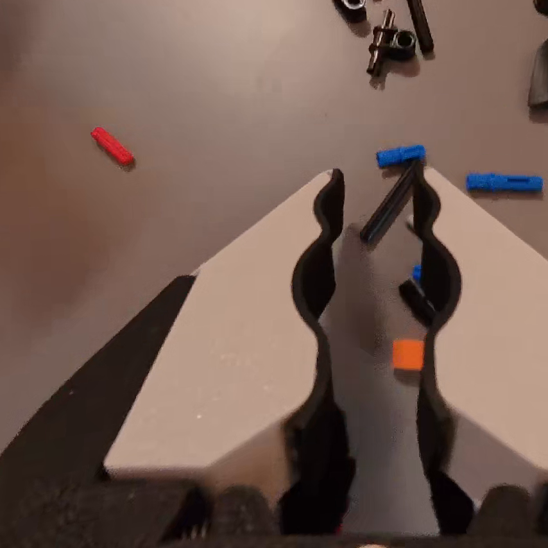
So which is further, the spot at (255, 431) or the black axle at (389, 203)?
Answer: the black axle at (389, 203)
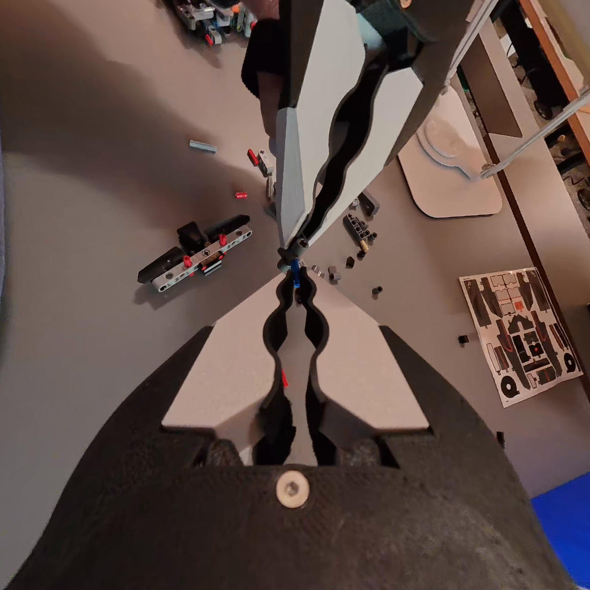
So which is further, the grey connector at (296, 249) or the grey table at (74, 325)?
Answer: the grey table
